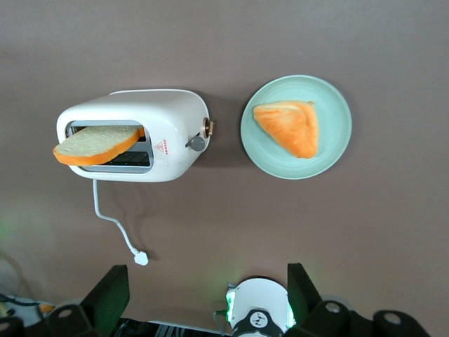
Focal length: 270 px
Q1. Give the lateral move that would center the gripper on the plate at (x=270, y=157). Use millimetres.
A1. right: 94 mm

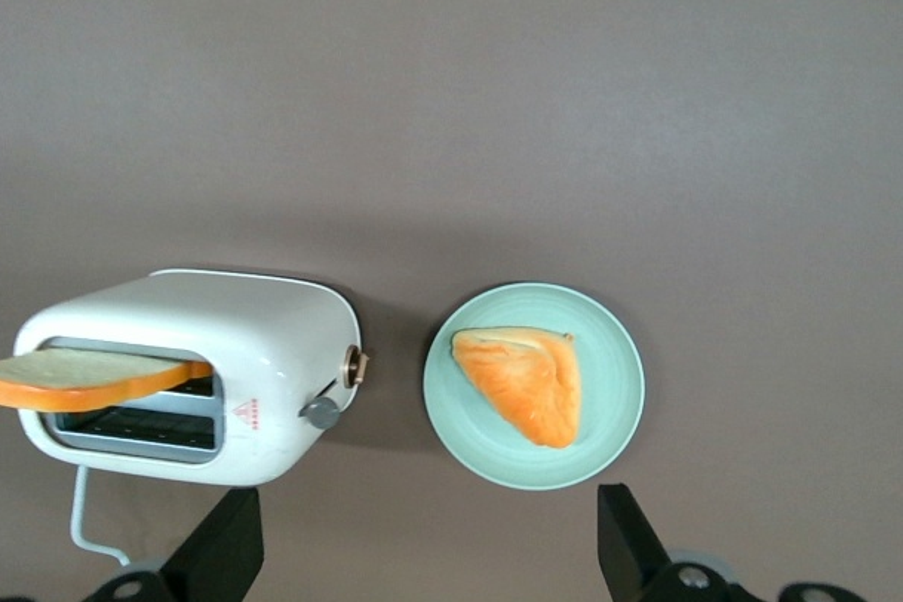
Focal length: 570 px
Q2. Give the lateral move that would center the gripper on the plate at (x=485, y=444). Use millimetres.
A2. right: 22 mm

